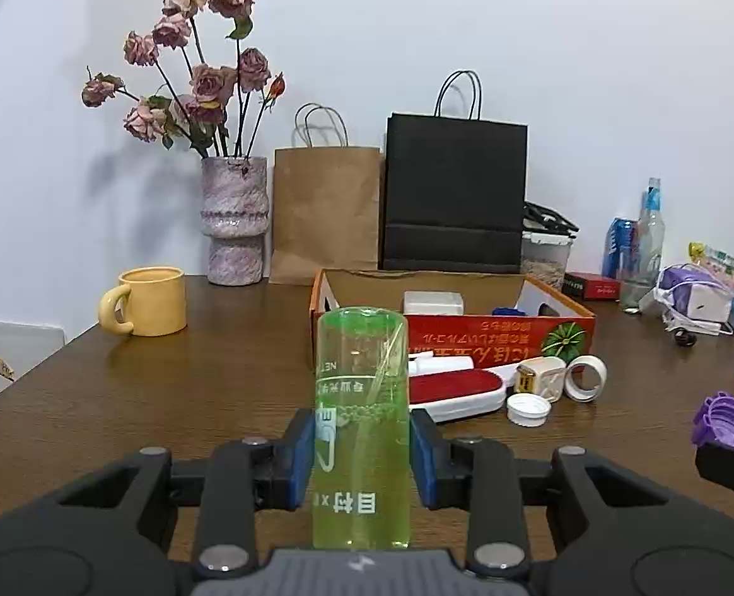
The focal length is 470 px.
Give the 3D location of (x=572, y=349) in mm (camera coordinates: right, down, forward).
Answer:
(240, 60, 510)

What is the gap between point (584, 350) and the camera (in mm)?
512

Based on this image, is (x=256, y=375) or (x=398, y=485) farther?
(x=256, y=375)

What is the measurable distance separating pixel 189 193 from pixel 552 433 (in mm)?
826

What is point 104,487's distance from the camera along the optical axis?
0.263ft

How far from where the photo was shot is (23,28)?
0.792m

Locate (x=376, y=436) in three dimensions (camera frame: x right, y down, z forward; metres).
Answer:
(0.003, 0.042, 0.139)

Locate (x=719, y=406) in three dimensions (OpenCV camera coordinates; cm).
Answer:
(18.0, 5.5, 18.6)

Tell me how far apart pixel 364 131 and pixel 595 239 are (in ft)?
1.779

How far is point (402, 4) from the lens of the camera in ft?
2.662

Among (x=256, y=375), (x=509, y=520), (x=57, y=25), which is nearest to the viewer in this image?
(x=509, y=520)

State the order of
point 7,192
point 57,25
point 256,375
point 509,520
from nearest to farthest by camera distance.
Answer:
1. point 509,520
2. point 256,375
3. point 57,25
4. point 7,192

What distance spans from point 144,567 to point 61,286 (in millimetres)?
1161

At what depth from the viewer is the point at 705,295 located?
0.665 metres

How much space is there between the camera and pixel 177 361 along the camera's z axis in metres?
0.516

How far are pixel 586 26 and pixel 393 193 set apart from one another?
583mm

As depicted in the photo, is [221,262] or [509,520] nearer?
[509,520]

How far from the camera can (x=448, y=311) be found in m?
0.655

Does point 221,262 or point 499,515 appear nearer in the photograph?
point 499,515

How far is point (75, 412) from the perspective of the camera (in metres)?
0.380

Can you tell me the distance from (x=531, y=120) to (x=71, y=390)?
914 millimetres

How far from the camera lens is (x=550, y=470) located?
0.096 meters

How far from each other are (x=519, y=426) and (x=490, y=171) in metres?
0.525
